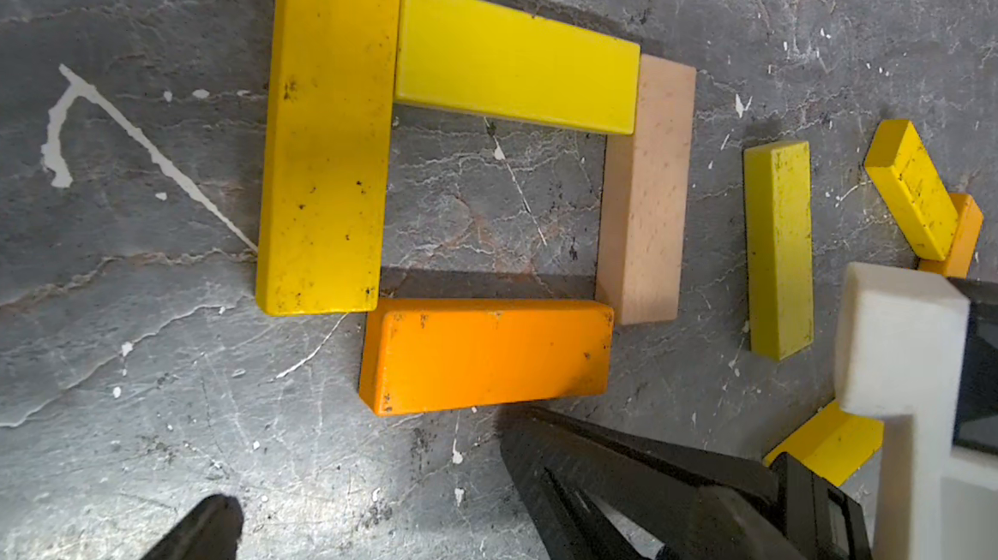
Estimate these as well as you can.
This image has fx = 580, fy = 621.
* **the orange block located at [450, 355] span across (mm):** 30
* **true length of the bright yellow block located at [776, 163] (mm):** 90
* **the orange block located at [450, 355] distance from viewpoint (mm):** 166
* **range the orange block located at [450, 355] to the bright yellow block located at [776, 163] (mm):** 166
